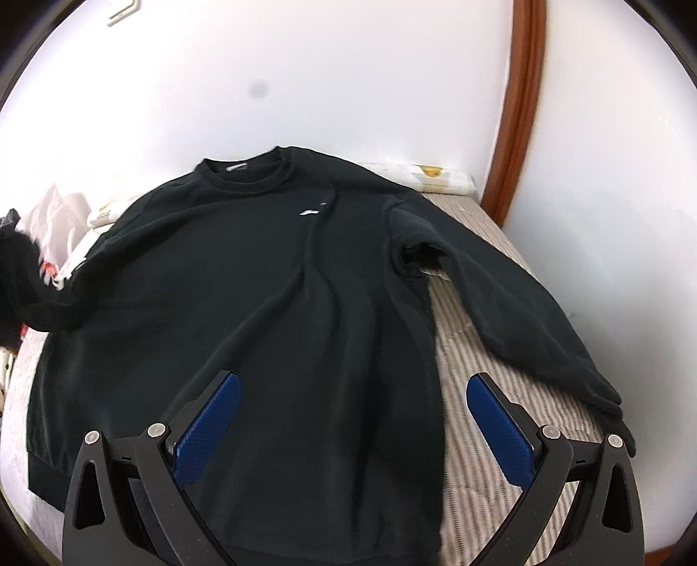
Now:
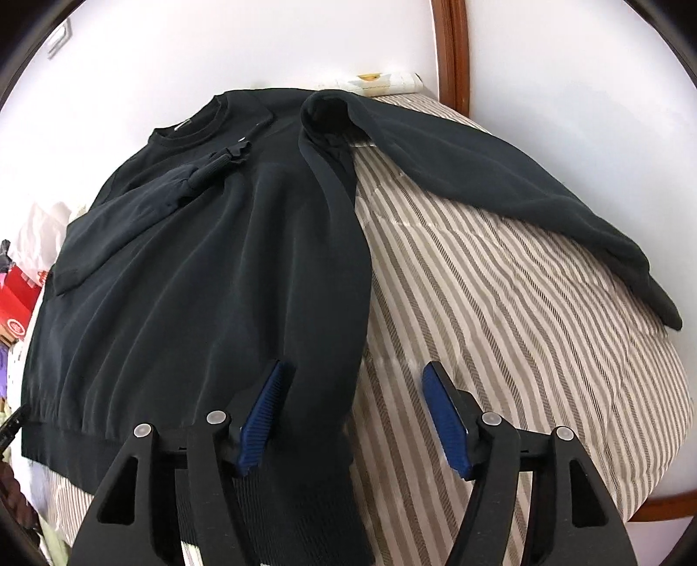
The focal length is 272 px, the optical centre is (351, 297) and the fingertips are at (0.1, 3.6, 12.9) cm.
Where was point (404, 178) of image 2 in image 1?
[470, 329]
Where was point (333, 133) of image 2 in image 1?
[414, 260]
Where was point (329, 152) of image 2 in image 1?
[409, 283]
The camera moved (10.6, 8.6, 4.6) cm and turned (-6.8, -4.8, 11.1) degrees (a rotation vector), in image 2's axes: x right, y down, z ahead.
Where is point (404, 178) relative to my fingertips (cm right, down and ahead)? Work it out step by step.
Match in image 1: (470, 329)
Lens distortion: too large to triangulate
Estimated depth ≈ 22.4 cm
Right of the camera ≈ 4.7 cm
Down from the camera ≈ -10.6 cm
Offset = (right, down, depth) - fingertips = (4.7, -10.6, 22.4) - (0.1, 3.6, 12.9) = (4.6, -14.2, 9.5) cm
If I closed now, would that point be between the fingertips? no
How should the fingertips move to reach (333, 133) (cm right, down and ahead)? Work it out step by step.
Match in image 1: (414, 260)
Lens distortion: significant, but it mostly cancels in the depth
With the camera's turn undone = (414, 260) rotated by (6.8, 4.8, -11.1) degrees = (428, 211)
Parallax in x = 428 - 333 = 95 px
Pixels from centre = 428 - 351 = 77 px
Depth = (focal length · move right - pixels from centre · move ahead) / parallax = (272 · 10.6 - 77 · 4.6) / 95 = (2883.2 - 354.2) / 95 = 2529 / 95 = 26.6 cm
Right of the camera ≈ -2.1 cm
Down from the camera ≈ -18.6 cm
Offset = (right, down, depth) - fingertips = (-2.1, -18.6, 26.6) - (0.1, 3.6, 12.9) = (-2.2, -22.2, 13.7) cm
If I closed now, would that point be between the fingertips? no
